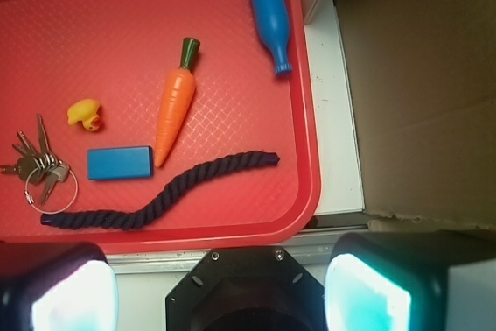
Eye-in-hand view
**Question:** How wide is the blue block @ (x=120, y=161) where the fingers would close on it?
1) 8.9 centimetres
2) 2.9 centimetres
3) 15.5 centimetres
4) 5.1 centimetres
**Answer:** 2) 2.9 centimetres

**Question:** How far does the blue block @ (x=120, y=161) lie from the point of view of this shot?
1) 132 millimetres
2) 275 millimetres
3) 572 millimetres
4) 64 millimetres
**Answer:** 2) 275 millimetres

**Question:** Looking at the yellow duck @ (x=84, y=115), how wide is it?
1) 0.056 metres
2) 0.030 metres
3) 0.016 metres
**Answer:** 2) 0.030 metres

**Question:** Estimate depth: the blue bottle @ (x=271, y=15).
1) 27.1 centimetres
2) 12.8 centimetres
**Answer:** 1) 27.1 centimetres

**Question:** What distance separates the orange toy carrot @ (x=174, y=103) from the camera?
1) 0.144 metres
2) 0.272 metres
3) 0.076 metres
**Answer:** 2) 0.272 metres

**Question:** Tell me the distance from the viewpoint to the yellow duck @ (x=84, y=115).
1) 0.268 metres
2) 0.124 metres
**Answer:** 1) 0.268 metres

